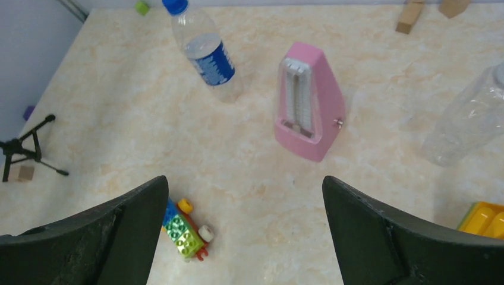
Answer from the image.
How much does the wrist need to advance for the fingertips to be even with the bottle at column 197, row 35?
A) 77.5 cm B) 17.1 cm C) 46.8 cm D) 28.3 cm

D

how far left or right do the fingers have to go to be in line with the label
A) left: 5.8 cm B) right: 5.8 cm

A

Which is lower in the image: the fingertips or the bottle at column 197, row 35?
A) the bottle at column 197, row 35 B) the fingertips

B

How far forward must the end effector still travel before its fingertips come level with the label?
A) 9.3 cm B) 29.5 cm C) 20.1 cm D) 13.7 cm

B

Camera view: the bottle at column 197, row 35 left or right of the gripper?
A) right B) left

B

